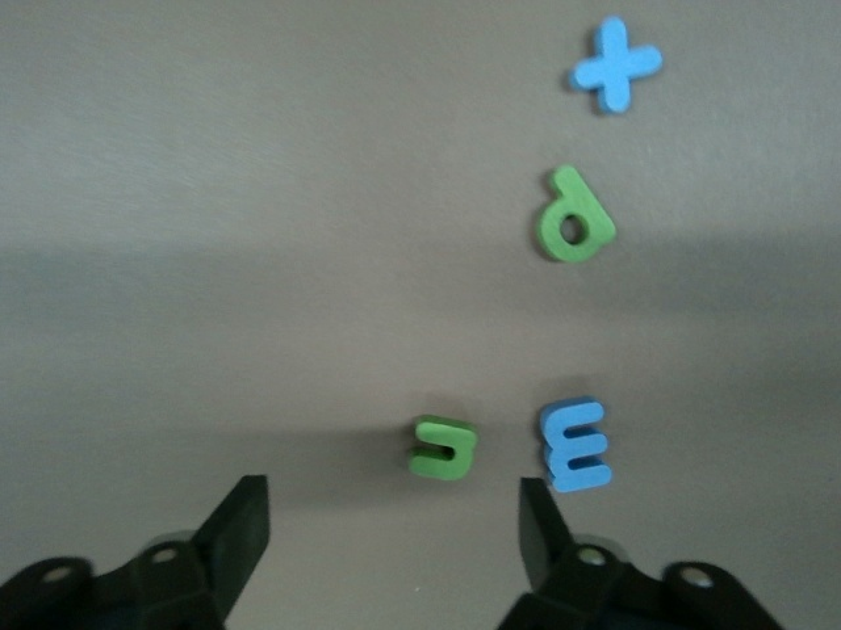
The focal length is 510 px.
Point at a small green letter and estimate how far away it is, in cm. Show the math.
Location: (456, 436)
Endpoints: (438, 479), (449, 419)
Size in pixels = sqrt((449 - 438)^2 + (479 - 419)^2) = 61 px
Physical size: about 2.5 cm
Depth = focal length * physical size / size in pixels = 510 * 2.5 / 61 = 20.9 cm
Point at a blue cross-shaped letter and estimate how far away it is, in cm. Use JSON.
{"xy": [606, 72], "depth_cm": 17.4}
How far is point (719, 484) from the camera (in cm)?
21.3
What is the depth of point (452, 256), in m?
0.193
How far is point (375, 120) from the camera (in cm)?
18.3
